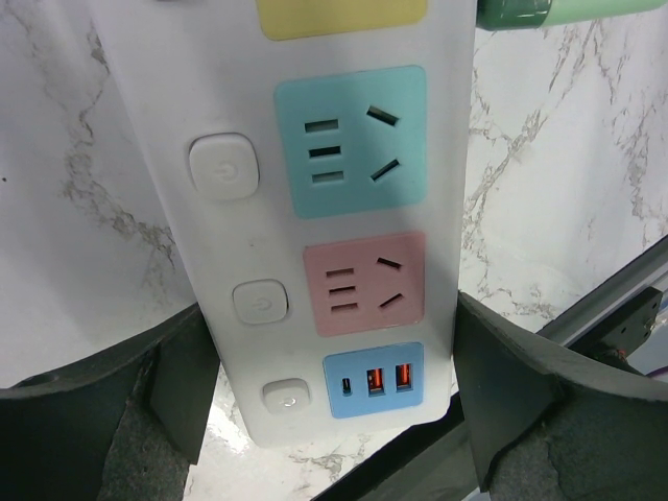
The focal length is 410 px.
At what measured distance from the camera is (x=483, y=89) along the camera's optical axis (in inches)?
6.56

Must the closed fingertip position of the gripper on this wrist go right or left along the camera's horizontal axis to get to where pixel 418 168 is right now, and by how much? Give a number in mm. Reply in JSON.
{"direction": "right", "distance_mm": 21}

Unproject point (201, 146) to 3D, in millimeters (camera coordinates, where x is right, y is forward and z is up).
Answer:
(-31, 91, 24)

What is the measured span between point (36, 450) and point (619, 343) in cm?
41.6

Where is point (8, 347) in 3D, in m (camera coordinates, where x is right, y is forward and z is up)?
(-0.101, 0.123, -0.029)

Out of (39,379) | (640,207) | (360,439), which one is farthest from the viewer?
(640,207)

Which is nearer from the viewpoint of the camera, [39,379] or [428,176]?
[39,379]

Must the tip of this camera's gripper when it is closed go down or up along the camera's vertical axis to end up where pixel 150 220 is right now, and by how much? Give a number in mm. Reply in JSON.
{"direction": "up", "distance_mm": 28}

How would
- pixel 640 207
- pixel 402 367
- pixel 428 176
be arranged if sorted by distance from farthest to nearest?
1. pixel 640 207
2. pixel 402 367
3. pixel 428 176

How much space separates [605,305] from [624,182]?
0.118m

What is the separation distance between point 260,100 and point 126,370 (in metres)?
0.062

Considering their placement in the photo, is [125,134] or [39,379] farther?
[125,134]

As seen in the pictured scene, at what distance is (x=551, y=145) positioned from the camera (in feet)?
0.669

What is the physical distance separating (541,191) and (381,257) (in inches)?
5.72

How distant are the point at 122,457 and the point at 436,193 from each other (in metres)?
0.091

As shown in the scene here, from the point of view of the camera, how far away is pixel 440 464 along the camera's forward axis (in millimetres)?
310

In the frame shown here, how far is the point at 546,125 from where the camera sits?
7.68 inches

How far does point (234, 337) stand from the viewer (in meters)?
0.123

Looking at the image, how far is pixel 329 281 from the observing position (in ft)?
0.379

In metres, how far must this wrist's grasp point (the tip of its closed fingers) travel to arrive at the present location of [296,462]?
0.124

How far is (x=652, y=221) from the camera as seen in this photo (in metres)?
0.300

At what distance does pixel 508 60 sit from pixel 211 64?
132 millimetres

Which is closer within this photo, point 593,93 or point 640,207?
point 593,93

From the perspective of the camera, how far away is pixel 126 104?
87 mm

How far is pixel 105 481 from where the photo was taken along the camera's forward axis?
0.074m

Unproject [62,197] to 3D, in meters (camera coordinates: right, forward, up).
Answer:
(-0.077, 0.112, 0.015)

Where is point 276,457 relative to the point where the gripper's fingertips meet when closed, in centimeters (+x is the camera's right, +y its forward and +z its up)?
(-3.2, 6.3, -8.8)
